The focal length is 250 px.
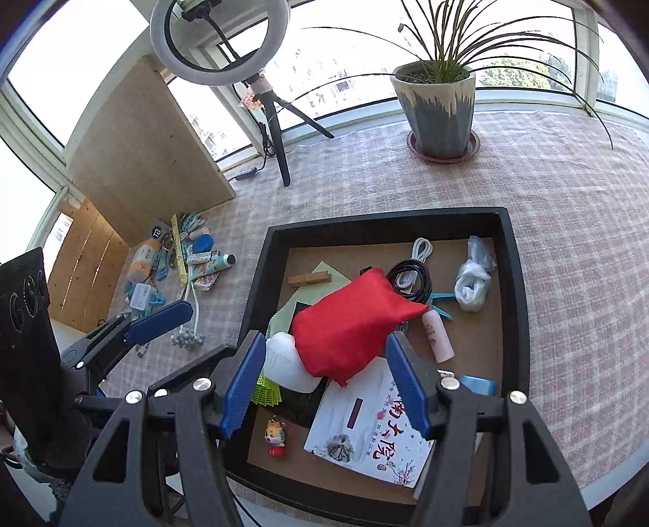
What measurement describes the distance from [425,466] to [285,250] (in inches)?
13.28

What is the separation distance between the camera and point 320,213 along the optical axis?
1.316 feet

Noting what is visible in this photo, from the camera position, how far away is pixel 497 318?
0.229 m

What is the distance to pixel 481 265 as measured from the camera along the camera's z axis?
0.235 meters

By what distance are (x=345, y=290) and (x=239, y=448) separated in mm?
249

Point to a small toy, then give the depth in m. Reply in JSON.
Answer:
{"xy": [277, 438], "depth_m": 0.241}

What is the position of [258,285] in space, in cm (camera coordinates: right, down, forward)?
(-8.7, 2.0, 32.0)

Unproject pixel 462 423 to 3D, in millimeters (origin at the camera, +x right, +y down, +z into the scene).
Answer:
(40, 44, 55)

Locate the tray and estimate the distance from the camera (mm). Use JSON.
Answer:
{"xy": [390, 220], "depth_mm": 293}

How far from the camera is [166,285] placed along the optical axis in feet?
1.636

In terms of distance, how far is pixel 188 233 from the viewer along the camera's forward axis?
0.530 metres

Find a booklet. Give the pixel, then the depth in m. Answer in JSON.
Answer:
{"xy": [371, 431], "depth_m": 0.198}

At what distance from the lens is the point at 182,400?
0.212ft

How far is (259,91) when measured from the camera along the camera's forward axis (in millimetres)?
339

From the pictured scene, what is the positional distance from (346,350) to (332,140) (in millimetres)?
450

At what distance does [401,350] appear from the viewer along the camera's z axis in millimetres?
100

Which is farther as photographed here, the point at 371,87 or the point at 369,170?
the point at 371,87

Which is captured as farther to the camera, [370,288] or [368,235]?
[368,235]

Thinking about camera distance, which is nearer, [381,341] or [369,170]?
[381,341]

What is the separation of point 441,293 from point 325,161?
33.9cm
